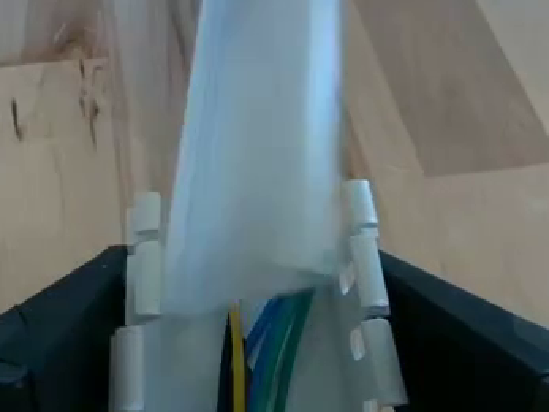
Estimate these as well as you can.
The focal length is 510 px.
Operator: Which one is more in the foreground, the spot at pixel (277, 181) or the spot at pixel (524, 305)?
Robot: the spot at pixel (277, 181)
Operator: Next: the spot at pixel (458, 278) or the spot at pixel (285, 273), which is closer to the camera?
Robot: the spot at pixel (285, 273)
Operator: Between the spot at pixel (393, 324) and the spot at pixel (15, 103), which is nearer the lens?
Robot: the spot at pixel (393, 324)
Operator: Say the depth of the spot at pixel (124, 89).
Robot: approximately 15.2 centimetres
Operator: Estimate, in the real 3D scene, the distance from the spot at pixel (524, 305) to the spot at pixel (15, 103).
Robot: approximately 15.3 centimetres
